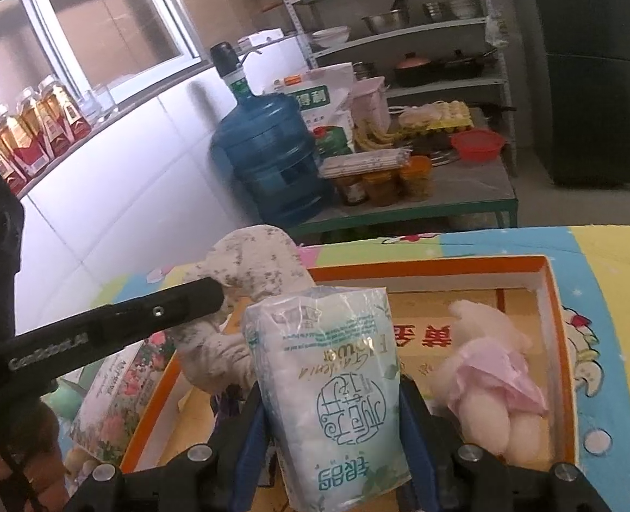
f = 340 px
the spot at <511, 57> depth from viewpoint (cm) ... 143
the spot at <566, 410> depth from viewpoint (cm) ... 12
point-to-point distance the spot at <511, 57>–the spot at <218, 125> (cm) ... 166
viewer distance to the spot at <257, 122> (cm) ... 87
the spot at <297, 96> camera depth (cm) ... 116
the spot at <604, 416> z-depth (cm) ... 13
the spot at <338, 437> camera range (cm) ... 9
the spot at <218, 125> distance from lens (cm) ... 95
